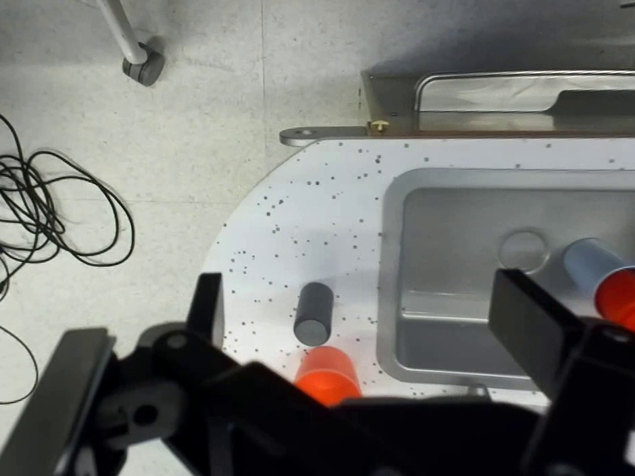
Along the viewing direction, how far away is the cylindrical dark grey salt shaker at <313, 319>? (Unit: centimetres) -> Close to 35.2 centimetres.
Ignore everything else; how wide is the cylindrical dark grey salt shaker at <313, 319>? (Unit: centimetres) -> It's about 2.5 centimetres across.
